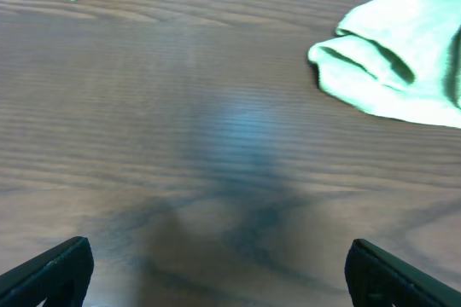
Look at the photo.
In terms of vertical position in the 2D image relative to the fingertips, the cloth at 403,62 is further up.
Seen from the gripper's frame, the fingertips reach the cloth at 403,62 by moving 0.17 m to the right, 0.04 m up and 0.19 m forward.
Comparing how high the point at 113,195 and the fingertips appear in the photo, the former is higher.
